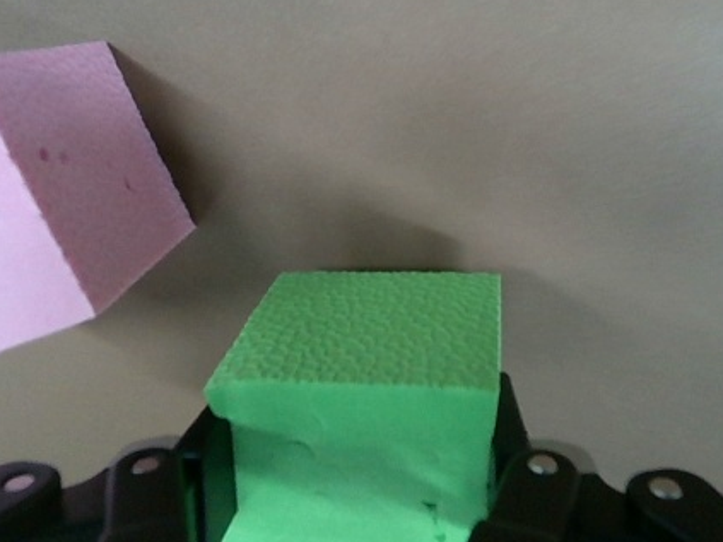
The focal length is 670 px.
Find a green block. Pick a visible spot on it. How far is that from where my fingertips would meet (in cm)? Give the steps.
Where the fingertips would meet: pixel (367, 428), depth ≈ 16.4 cm
Green block: pixel (356, 385), depth ≈ 12.5 cm
Ahead = object depth - fingertip depth = 12.5 - 16.4 = -3.9 cm
Right of the fingertips ≈ 0.0 cm
Down from the fingertips ≈ -2.3 cm
Straight-line distance = √(ahead² + right² + down²) = √((-3.9)² + 0.0² + (-2.3)²) = 4.5 cm
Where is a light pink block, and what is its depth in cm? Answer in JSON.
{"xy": [17, 197], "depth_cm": 13.6}
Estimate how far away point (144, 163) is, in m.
0.183
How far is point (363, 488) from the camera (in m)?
0.130
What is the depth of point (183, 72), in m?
0.188
